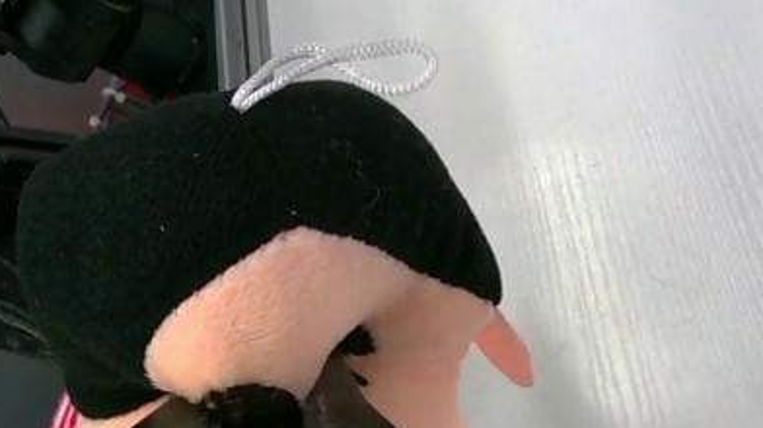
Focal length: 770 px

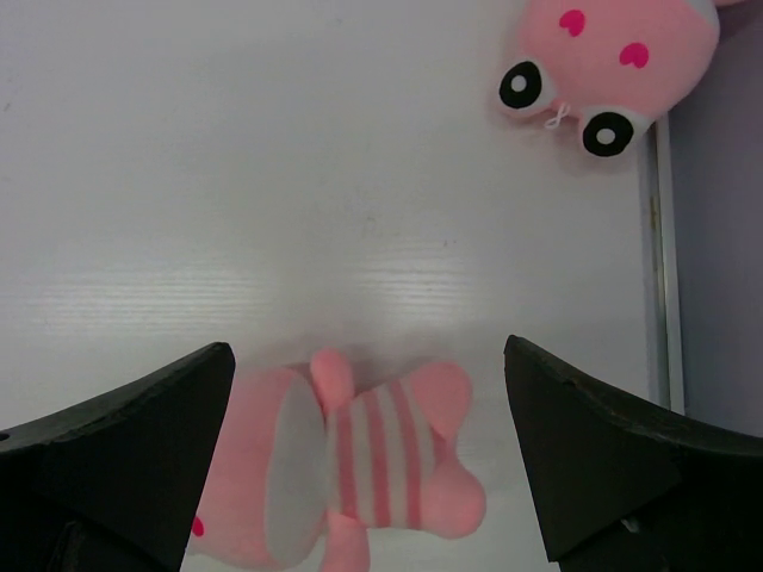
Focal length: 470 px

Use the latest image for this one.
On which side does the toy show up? right
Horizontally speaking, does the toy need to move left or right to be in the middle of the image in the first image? right
